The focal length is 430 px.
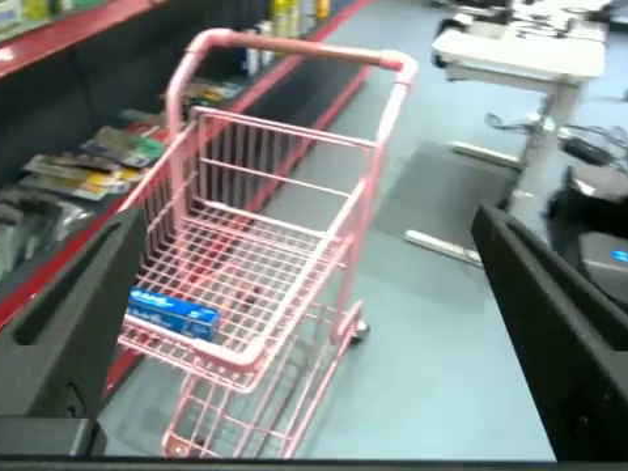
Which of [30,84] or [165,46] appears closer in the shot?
[30,84]

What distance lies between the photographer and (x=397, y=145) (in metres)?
2.10

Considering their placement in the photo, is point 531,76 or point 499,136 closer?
point 531,76

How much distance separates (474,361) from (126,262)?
4.609ft

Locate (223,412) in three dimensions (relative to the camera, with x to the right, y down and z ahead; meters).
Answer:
(-0.258, 0.494, 1.178)

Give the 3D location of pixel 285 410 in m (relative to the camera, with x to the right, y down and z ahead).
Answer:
(-0.086, 0.493, 1.212)

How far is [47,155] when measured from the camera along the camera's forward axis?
1.13 meters

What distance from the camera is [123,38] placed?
124.1cm

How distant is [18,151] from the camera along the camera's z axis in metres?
1.05

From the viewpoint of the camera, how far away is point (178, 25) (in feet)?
4.72

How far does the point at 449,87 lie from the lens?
8.276 feet

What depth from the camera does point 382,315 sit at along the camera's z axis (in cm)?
144.6

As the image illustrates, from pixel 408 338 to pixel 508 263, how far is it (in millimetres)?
1346

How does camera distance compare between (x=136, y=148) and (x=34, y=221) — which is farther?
(x=136, y=148)

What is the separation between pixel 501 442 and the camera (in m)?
1.20

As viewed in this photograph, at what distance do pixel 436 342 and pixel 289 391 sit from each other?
49.0 cm

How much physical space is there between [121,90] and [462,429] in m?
1.41
